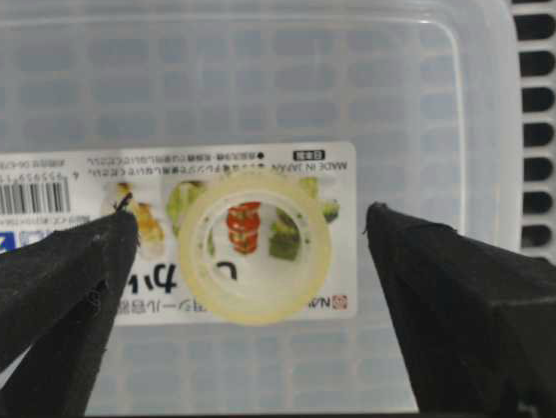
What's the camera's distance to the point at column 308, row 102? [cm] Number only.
17.8
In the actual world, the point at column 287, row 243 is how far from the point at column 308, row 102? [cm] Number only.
4.1
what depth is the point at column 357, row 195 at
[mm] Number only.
184
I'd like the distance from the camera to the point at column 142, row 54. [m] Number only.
0.174
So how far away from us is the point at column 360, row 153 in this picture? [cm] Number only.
18.2
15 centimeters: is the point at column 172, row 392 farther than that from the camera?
Yep.
